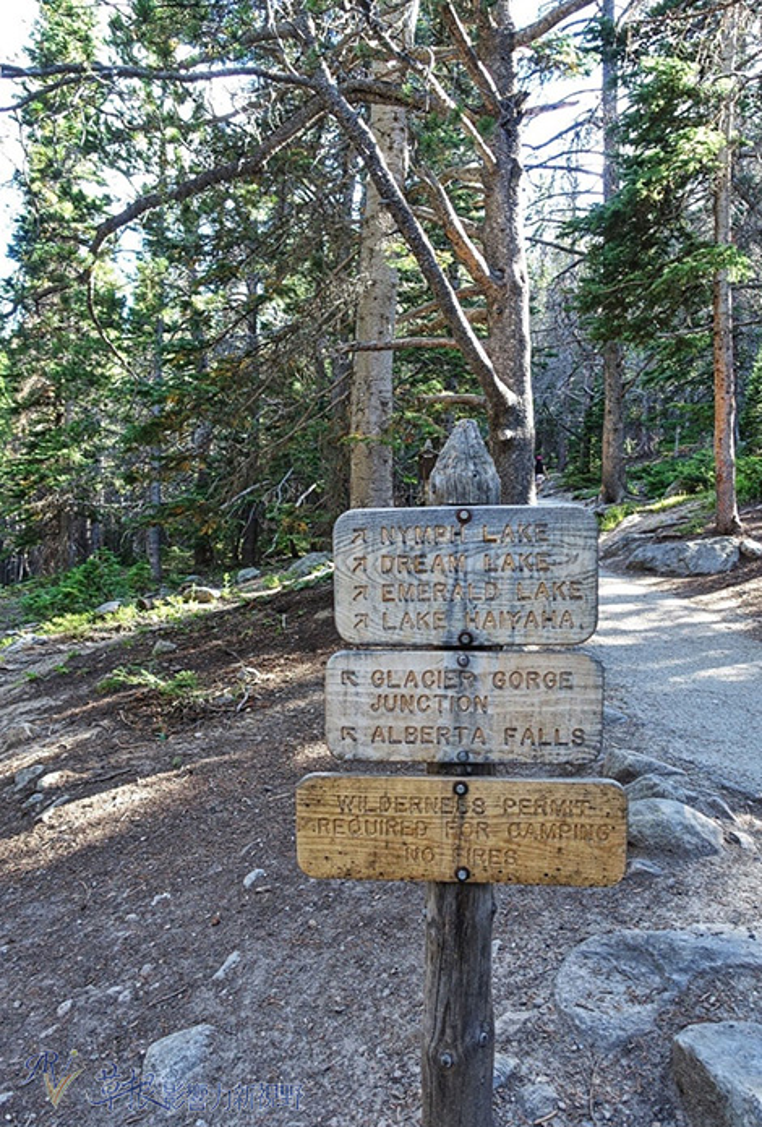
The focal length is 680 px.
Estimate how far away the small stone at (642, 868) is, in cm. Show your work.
Endpoints: (626, 867), (663, 869)
True span ≈ 19.5 cm
Apparent span = √((663 − 626)² + (869 − 867)²) = 37 px
Distance = focal length × true span ÷ apparent span = 680 × 19.5 ÷ 37 = 358.4 cm
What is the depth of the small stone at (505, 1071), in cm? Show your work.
Endpoints: (498, 1052), (498, 1089)
True span ≈ 14.0 cm
Apparent span = 1089 − 1052 = 37 px
Distance = focal length × true span ÷ apparent span = 680 × 14.0 ÷ 37 = 257.3 cm
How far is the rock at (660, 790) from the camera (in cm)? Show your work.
Endpoints: (625, 788), (687, 789)
True span ≈ 39.0 cm
Apparent span = √((687 − 625)² + (789 − 788)²) = 62 px
Distance = focal length × true span ÷ apparent span = 680 × 39.0 ÷ 62 = 427.7 cm
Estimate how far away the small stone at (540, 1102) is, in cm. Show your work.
Endpoints: (521, 1111), (556, 1093)
True span ≈ 14.4 cm
Apparent span = √((556 − 521)² + (1111 − 1093)²) = 39 px
Distance = focal length × true span ÷ apparent span = 680 × 14.4 ÷ 39 = 251.1 cm
